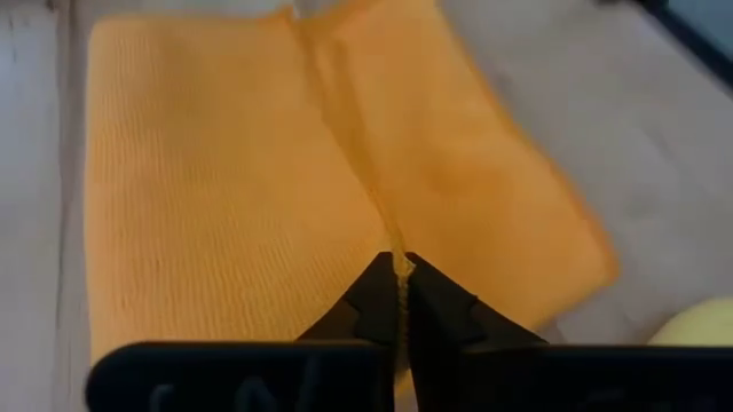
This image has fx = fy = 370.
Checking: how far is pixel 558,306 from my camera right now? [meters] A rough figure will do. approx. 0.14 meters
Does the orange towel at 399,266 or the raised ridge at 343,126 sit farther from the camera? the raised ridge
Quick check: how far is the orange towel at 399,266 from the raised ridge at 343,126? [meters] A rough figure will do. approx. 0.09 meters
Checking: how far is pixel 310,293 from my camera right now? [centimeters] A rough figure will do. approx. 12 centimeters
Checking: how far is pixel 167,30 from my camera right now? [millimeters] approx. 179 millimeters
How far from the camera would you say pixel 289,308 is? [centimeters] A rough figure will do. approx. 12 centimeters
